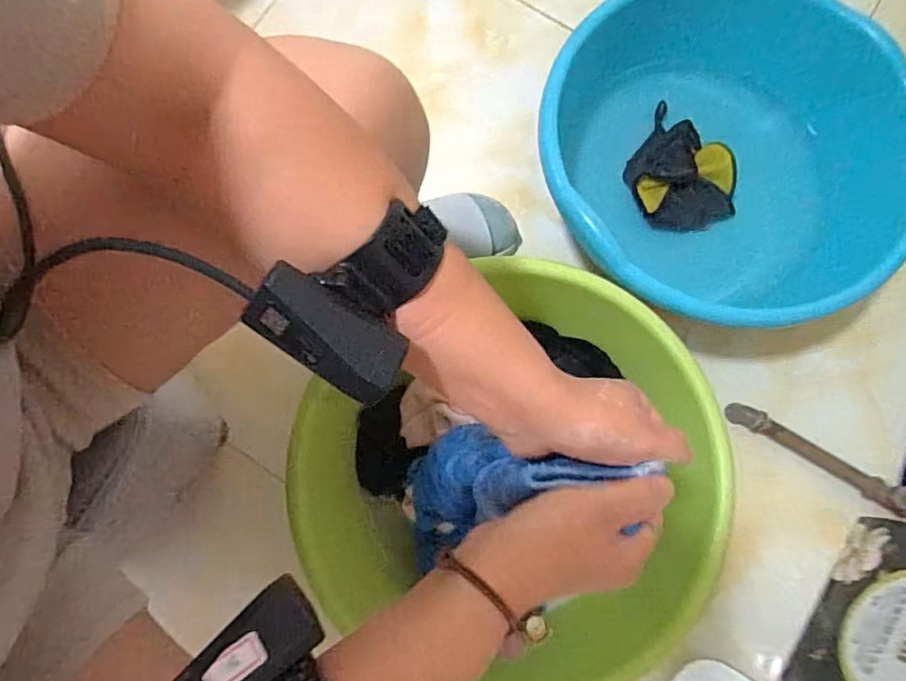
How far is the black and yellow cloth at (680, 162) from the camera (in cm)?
77.4
